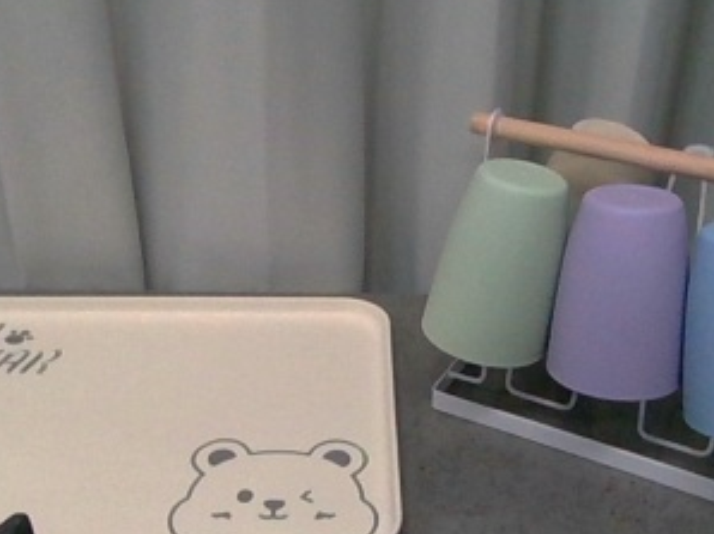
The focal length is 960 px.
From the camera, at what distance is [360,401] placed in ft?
2.059

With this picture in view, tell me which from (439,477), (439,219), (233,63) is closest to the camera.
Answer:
(439,477)

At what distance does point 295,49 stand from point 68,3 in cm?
15.6

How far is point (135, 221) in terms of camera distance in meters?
0.743

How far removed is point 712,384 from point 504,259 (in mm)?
130

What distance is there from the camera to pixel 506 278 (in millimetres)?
547

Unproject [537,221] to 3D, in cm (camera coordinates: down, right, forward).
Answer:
(-2.5, 10.0, 53.7)

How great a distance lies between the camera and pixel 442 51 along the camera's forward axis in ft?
2.241

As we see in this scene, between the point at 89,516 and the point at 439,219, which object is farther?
the point at 439,219

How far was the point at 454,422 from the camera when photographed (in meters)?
0.613

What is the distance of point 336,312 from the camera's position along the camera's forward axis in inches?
28.59

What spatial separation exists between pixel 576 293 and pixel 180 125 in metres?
0.319

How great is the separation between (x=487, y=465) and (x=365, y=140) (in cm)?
26.8

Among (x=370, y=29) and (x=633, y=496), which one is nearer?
(x=633, y=496)

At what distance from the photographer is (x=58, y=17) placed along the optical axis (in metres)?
0.653

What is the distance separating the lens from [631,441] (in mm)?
580

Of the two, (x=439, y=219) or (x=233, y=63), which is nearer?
(x=233, y=63)

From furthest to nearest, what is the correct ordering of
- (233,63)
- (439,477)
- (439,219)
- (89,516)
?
(439,219) → (233,63) → (439,477) → (89,516)

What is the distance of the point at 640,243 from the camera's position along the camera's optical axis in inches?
20.29

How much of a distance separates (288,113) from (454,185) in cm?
13.5

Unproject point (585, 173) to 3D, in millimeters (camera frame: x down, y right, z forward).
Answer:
(-55, 136, 577)

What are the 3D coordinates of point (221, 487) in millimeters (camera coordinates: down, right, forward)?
(129, -79, 549)

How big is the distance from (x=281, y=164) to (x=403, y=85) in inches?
4.16
